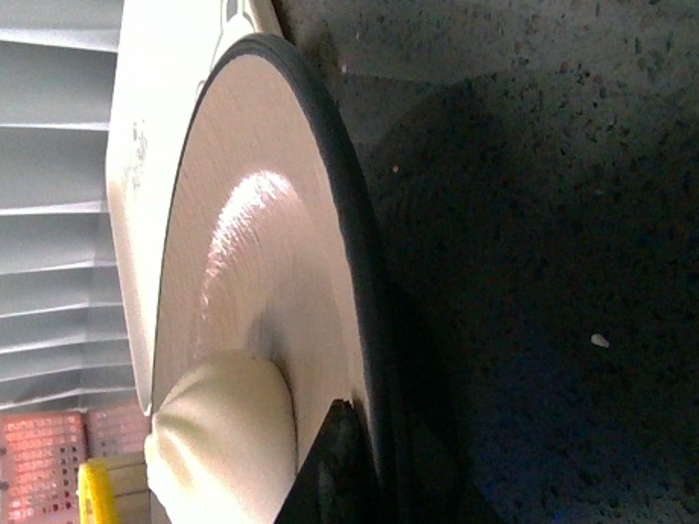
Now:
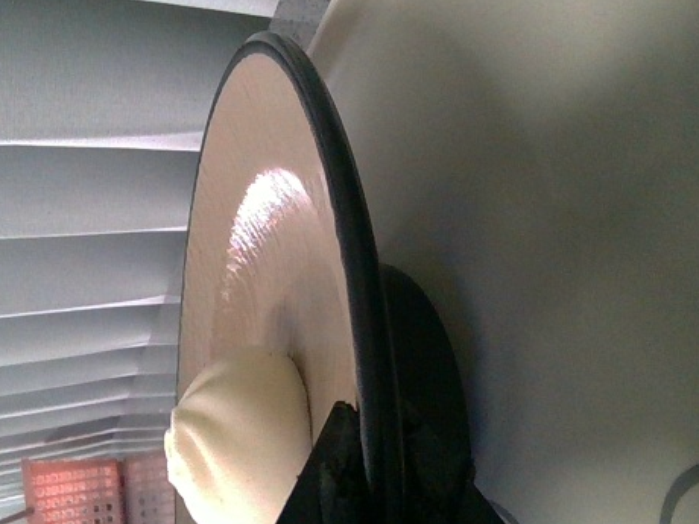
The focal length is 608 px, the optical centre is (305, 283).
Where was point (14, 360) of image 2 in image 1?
out of view
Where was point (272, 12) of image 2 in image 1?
out of view
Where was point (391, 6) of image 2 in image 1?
out of view
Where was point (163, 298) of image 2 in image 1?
[99, 201]
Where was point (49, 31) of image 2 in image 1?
out of view
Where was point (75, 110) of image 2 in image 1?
out of view
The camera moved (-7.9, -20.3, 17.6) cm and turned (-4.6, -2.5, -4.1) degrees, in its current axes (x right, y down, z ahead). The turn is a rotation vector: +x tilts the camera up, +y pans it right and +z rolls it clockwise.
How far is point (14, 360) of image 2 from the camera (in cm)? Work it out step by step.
Same point in image 1: out of view, so can't triangulate
Depth by eye ≈ 68.0 cm
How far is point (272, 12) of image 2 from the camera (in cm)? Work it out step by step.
Same point in image 1: out of view, so can't triangulate
Depth by eye ≈ 26.0 cm
